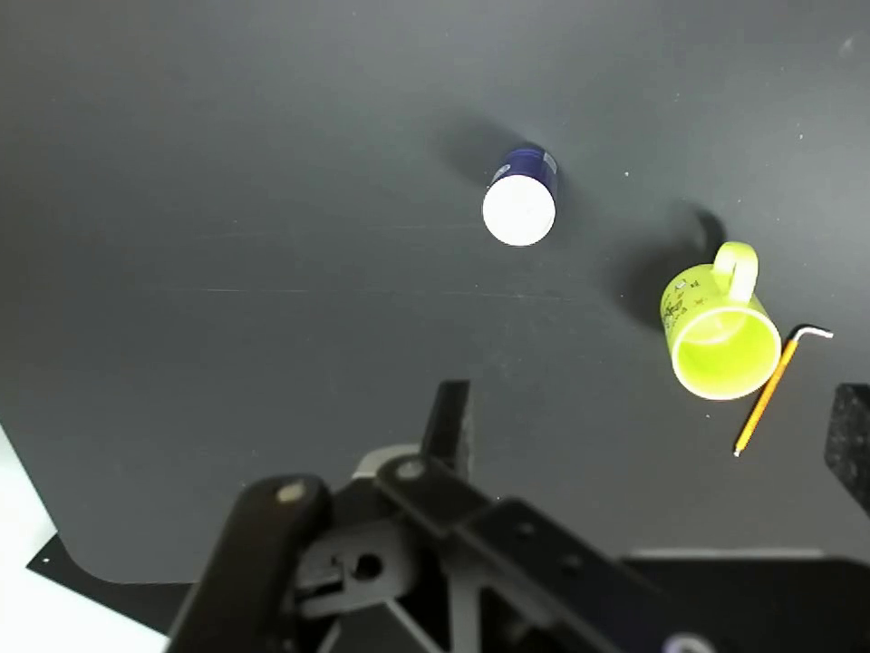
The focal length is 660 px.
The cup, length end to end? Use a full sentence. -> Measured end to end, the cup is approximately 0.123 m.
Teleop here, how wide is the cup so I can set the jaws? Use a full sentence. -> Width-wise, the cup comes in at 0.081 m.
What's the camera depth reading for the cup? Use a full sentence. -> The cup appears at a camera distance of 0.589 m.
